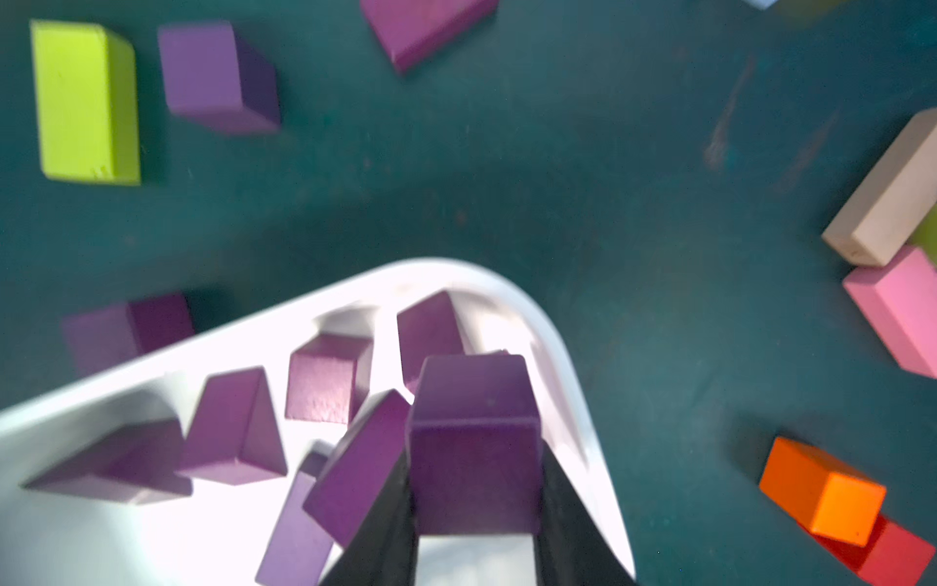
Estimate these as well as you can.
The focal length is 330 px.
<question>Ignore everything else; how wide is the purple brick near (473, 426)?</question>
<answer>1.2 inches</answer>
